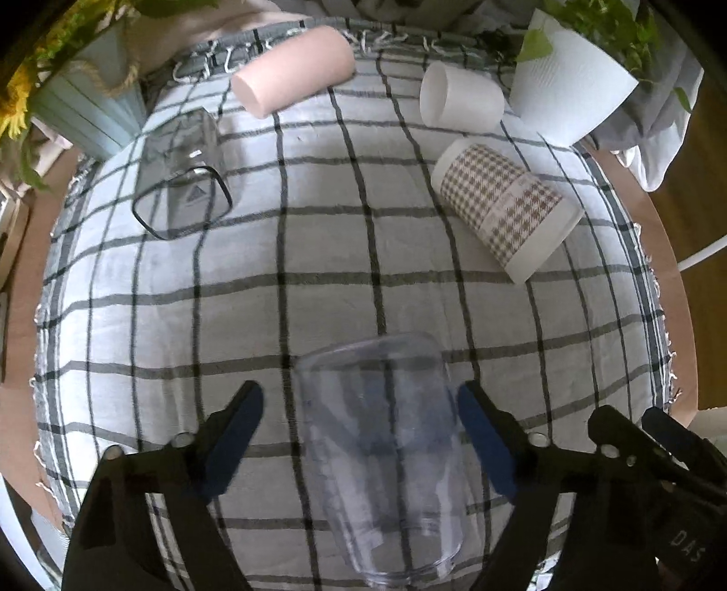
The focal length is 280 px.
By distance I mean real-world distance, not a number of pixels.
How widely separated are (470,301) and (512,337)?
40 millimetres

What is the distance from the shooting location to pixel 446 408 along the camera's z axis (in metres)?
0.154

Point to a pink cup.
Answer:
[293, 68]

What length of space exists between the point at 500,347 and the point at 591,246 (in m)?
0.159

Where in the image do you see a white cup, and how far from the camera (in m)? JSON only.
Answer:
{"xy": [461, 100], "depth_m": 0.171}

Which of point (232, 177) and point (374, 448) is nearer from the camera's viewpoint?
point (374, 448)

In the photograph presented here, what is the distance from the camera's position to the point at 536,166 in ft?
0.715

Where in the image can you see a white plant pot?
[573, 86]

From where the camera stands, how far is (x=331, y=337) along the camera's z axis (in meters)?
0.164

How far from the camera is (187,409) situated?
0.477ft

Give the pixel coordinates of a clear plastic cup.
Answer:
(386, 459)

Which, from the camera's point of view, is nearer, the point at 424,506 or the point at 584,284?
the point at 424,506

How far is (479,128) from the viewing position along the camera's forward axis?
0.668 feet

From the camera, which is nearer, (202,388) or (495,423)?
(495,423)

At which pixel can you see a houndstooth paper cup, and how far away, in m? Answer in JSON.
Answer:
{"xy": [505, 209], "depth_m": 0.138}

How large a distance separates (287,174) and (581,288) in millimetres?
261

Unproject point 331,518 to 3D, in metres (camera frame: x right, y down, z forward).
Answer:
(-0.018, 0.127, 0.134)

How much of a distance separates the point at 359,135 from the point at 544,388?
24.9 cm

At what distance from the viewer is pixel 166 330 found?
0.157 m

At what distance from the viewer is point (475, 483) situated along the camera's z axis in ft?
0.469

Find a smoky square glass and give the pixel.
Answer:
(184, 172)

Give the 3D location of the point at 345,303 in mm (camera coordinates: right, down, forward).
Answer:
(-9, -3, 169)

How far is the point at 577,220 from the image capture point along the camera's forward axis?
0.116 metres
